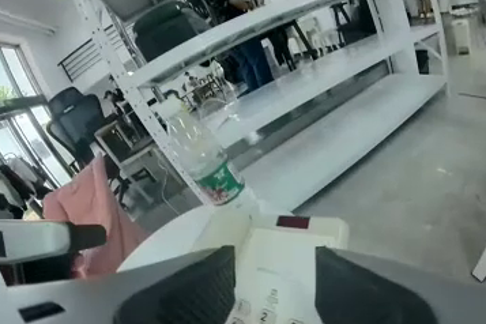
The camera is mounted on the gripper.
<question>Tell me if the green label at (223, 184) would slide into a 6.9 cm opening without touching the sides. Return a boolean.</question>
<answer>true</answer>
